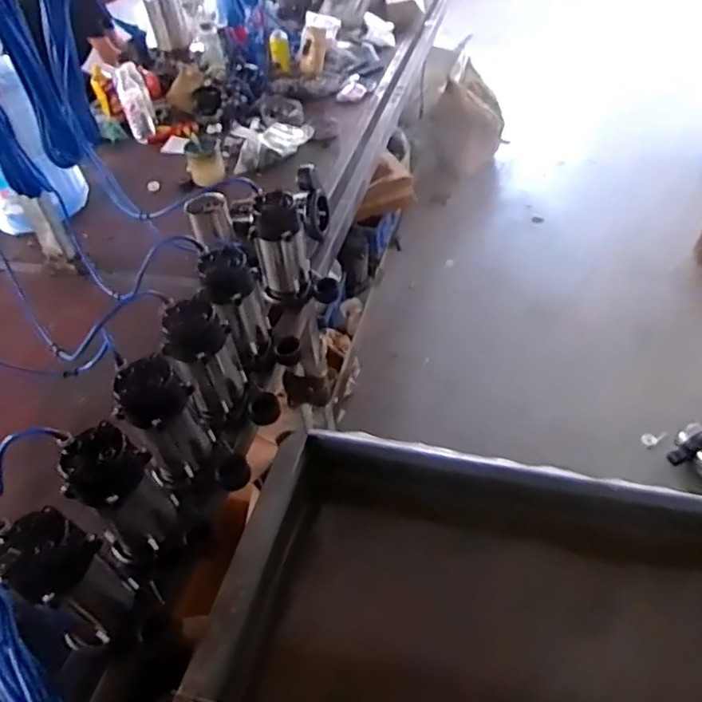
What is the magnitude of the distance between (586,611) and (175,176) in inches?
56.65

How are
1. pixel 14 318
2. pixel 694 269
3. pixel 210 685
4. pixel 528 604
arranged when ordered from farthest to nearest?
pixel 694 269, pixel 14 318, pixel 528 604, pixel 210 685

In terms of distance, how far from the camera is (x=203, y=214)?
1234 millimetres

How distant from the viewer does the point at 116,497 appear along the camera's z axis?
2.418 ft

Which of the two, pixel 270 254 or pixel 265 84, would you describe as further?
pixel 265 84

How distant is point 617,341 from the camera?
242.9 centimetres

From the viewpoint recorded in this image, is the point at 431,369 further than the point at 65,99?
Yes

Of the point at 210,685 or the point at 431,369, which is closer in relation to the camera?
the point at 210,685

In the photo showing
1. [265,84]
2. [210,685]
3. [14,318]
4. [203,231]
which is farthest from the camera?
[265,84]

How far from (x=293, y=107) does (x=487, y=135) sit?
1233 millimetres

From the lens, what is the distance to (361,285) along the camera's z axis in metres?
2.337

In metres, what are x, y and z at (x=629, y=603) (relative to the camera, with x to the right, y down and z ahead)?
(0.481, 0.436, 1.005)

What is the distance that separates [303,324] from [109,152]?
100.7cm

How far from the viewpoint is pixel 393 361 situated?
2.457m

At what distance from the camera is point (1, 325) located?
1.407 meters

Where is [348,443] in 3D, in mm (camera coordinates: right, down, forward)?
(-5, 155, 979)

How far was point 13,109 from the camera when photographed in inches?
50.37

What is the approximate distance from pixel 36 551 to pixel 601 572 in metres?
0.911

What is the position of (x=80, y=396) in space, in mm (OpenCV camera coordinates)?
(-483, 82, 1038)

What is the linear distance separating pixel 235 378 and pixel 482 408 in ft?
5.241

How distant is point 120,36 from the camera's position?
2252mm

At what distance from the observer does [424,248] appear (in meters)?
2.558

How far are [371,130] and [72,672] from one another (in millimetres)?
1550
